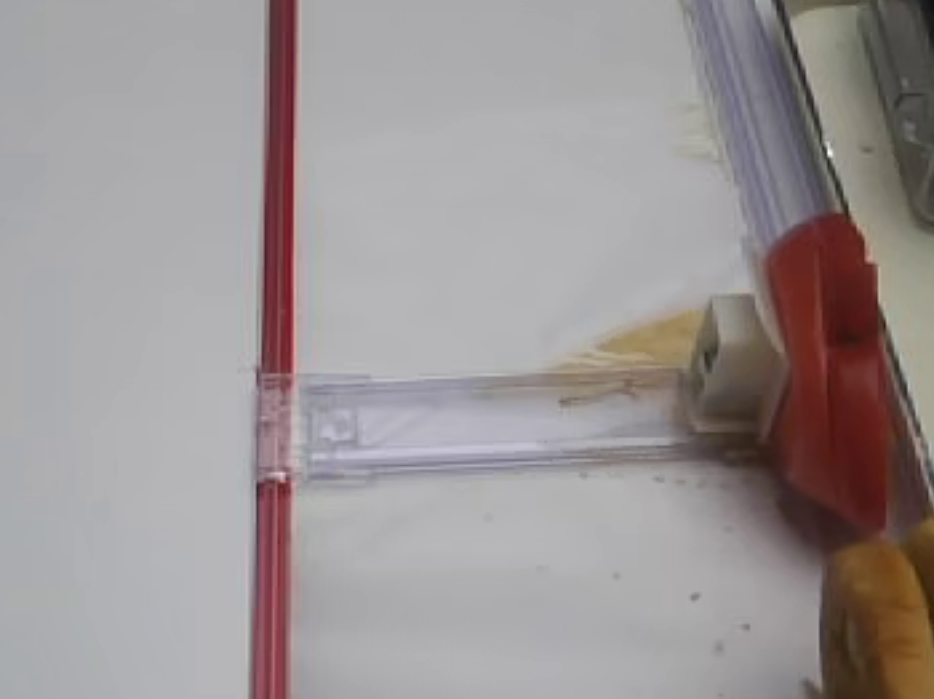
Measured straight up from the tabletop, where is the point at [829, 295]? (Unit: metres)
0.059
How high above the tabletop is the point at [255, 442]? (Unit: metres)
0.000
